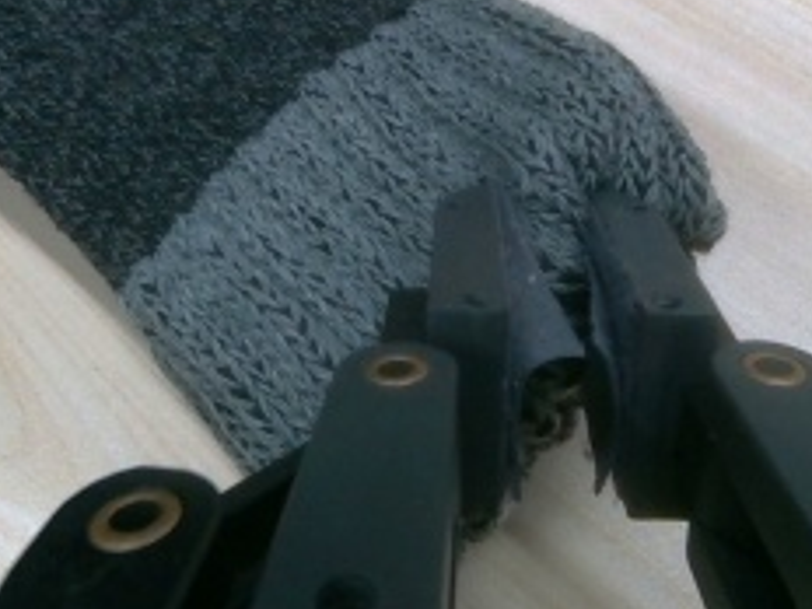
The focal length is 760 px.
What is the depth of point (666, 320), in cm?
7.4
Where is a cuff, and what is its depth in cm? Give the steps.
Pixel: (428, 180)
Endpoints: (144, 324), (644, 80)
Size in pixels = √((644 − 144)² + (324 − 80)²) = 556 px
Physical size ≈ 7.9 cm
Depth = focal length × physical size ÷ size in pixels = 760 × 7.9 ÷ 556 = 10.8 cm
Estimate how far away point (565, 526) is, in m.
0.120
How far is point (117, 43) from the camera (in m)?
0.137
